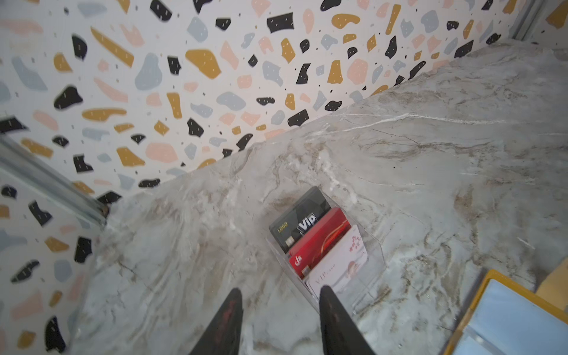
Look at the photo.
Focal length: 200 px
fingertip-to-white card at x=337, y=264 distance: 17 centimetres
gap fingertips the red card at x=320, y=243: 17 centimetres
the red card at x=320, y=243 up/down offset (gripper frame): down 8 centimetres
